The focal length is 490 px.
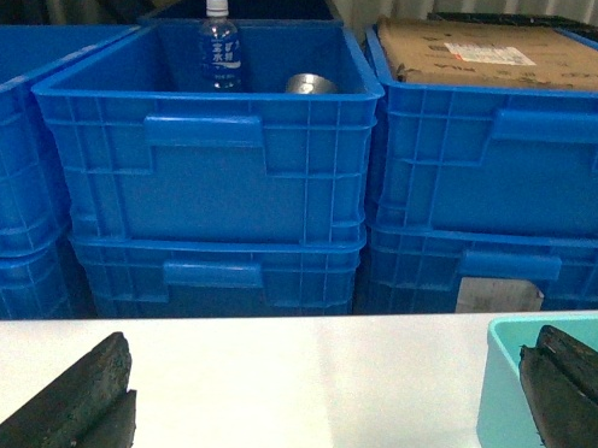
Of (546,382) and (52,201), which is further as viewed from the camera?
(52,201)

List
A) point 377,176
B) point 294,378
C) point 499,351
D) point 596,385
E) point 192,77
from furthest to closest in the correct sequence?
point 192,77, point 377,176, point 294,378, point 499,351, point 596,385

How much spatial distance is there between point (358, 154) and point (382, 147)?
2.52 inches

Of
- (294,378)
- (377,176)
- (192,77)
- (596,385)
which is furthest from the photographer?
(192,77)

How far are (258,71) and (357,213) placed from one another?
1.392ft

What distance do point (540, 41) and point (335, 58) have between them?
307mm

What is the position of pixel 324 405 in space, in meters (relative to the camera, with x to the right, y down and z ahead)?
(0.021, 0.150, 0.400)

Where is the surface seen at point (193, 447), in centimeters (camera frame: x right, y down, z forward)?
(-8.0, 17.0, 36.4)

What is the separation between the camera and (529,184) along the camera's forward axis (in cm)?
50.3

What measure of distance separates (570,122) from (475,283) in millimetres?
206

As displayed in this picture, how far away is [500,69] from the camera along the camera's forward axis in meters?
0.574

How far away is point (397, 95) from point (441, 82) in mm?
54

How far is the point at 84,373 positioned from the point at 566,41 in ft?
2.720

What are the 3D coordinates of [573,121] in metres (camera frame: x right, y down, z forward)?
(0.252, -0.095, 0.452)

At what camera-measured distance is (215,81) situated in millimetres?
748

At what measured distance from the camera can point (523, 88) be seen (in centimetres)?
45.9

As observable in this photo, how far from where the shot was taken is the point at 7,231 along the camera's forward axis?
46.1 cm

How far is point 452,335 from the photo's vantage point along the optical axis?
467mm

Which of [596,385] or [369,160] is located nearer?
[596,385]

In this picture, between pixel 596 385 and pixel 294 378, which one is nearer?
pixel 596 385

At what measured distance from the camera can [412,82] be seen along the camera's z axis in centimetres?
48.3

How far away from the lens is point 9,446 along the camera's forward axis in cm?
7.1

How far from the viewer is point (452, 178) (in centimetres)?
50.5
